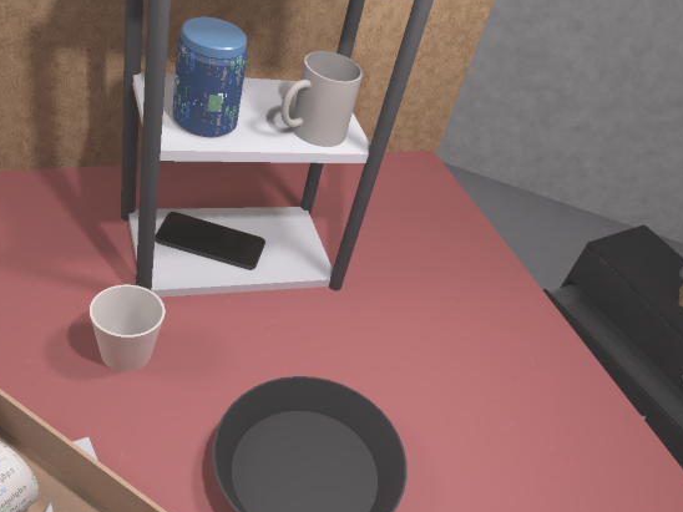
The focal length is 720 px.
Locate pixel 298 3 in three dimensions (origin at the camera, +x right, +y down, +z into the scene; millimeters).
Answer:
(-67, -404, 1184)

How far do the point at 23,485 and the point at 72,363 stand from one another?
229 millimetres

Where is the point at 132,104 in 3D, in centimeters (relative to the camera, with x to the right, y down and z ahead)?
(-28.7, -20.9, 102.5)

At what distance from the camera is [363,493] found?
0.884 m

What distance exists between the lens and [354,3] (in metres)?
1.022

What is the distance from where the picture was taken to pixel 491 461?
0.969 meters

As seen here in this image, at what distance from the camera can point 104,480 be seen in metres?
0.770

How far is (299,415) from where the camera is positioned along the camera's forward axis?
952mm

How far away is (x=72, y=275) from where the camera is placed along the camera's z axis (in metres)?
1.051

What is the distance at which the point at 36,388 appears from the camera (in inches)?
35.50

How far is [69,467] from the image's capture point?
80.3 centimetres

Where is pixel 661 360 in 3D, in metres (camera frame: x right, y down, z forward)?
(0.835, 0.273, 1.819)

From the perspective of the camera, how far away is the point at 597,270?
193.4cm

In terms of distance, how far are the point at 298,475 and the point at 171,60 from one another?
679 mm
